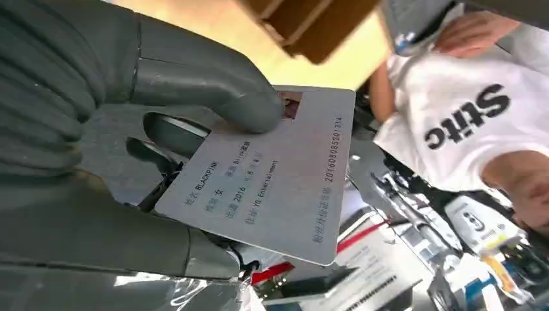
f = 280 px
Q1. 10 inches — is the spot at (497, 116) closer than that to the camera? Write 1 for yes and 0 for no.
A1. 0

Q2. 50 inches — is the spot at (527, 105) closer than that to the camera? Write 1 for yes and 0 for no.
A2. 1

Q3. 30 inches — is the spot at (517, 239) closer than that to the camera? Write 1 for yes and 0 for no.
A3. 0

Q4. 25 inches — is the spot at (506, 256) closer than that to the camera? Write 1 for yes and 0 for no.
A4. 0

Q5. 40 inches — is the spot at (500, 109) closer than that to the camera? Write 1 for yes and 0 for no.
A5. 1

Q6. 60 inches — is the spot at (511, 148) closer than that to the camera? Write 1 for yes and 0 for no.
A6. 1

